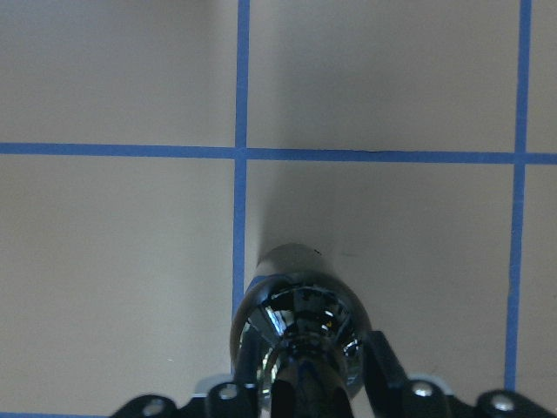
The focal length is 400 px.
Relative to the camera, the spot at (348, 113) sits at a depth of 35 cm.
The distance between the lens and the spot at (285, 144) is 35 cm.
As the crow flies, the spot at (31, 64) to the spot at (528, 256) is 46 cm.
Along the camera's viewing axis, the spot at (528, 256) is 35 cm out.
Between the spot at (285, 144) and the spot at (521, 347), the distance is 27 cm.
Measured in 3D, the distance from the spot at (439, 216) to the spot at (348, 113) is 12 cm.
